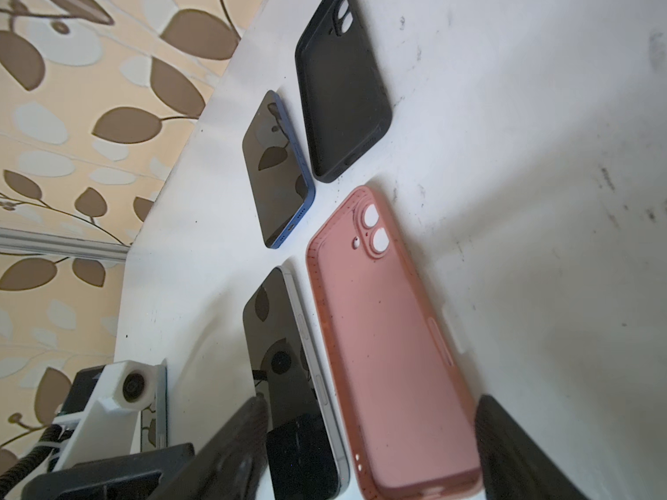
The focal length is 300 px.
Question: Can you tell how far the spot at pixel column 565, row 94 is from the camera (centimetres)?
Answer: Maybe 11.0 cm.

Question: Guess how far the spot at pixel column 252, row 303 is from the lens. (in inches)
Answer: Maybe 10.7 in.

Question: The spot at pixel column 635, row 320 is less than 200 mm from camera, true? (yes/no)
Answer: yes

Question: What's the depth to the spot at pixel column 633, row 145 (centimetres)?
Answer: The camera is 9.2 cm from the spot at pixel column 633, row 145.

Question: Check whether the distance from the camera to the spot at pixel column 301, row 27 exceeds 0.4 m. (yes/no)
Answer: no

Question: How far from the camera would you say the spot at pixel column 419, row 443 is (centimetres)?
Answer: The spot at pixel column 419, row 443 sits about 13.6 cm away.

